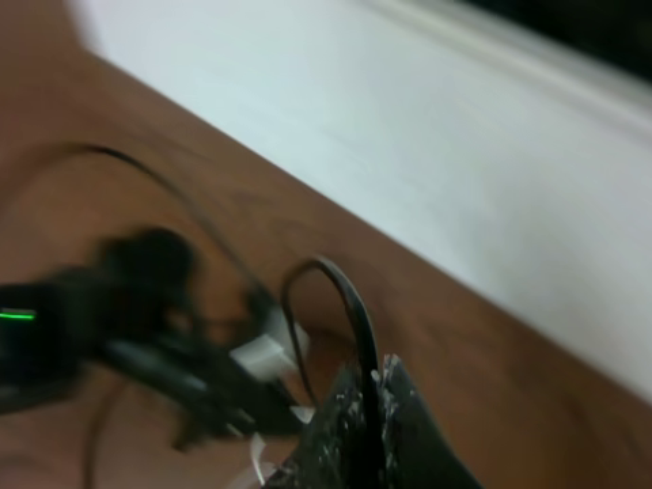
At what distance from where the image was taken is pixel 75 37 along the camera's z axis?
91.6 cm

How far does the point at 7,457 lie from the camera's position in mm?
550

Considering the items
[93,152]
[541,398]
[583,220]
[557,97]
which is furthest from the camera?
[93,152]

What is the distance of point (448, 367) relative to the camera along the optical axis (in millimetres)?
653

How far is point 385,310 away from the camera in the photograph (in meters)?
0.709

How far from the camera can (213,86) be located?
87.5 centimetres

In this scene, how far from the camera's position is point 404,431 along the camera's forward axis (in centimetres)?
6.7

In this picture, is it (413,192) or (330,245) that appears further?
(330,245)

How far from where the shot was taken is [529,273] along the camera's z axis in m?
0.604

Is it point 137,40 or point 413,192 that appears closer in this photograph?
point 413,192

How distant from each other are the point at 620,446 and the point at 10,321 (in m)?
0.717

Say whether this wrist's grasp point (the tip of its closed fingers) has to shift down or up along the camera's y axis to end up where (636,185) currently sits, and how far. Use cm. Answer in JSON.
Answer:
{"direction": "up", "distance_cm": 9.7}

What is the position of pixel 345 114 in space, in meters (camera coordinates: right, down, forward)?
(0.031, -0.198, 0.673)

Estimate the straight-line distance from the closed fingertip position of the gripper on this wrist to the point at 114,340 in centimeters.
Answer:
28.1

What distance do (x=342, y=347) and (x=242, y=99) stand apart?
0.494 metres

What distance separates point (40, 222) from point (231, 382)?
59.1 centimetres

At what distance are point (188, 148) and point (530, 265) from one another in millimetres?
678

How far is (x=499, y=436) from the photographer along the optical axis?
0.595m

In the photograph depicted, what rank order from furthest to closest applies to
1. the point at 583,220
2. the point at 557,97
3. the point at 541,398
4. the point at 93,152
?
the point at 93,152
the point at 541,398
the point at 583,220
the point at 557,97

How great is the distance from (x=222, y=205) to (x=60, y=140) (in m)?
0.359

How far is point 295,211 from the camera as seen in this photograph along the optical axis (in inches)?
32.47

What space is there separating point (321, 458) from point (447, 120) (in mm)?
549

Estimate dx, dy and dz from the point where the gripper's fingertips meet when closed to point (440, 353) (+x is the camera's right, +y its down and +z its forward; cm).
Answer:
(17.0, 13.4, 57.2)

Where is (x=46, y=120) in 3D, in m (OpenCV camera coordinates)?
(-0.556, -0.249, 0.924)

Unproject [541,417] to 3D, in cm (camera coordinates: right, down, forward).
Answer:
(31.3, 25.2, 61.3)

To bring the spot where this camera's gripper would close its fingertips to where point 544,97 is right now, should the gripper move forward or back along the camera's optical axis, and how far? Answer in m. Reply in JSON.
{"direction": "forward", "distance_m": 0.356}

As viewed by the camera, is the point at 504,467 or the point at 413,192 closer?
the point at 504,467
